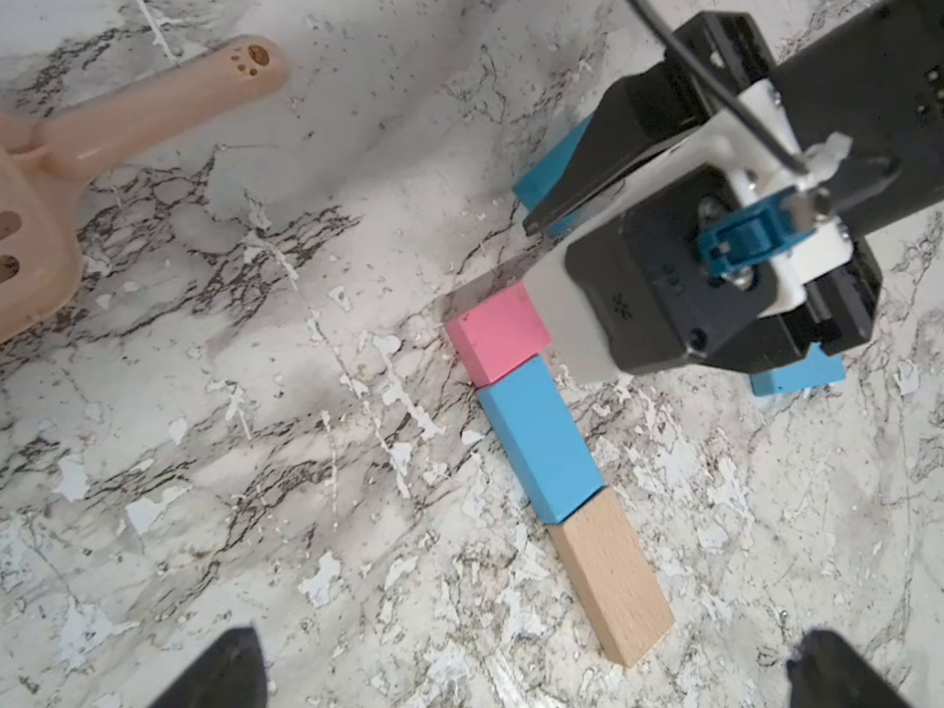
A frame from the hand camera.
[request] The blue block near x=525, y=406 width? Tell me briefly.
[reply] Around 30 millimetres, I'd say.
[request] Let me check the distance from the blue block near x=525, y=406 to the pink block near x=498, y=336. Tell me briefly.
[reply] About 29 millimetres, straight-line.
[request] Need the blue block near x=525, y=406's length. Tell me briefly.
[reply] Around 58 millimetres long.
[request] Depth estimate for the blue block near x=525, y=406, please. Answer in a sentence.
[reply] It's 271 millimetres away.
